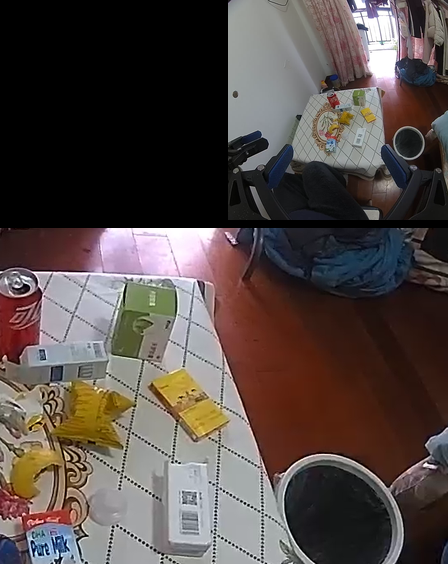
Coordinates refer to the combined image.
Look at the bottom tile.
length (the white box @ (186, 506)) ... 10.2 centimeters
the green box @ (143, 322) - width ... 7.3 centimeters
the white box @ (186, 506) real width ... 5.5 centimeters
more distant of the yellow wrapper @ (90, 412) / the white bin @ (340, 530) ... The white bin
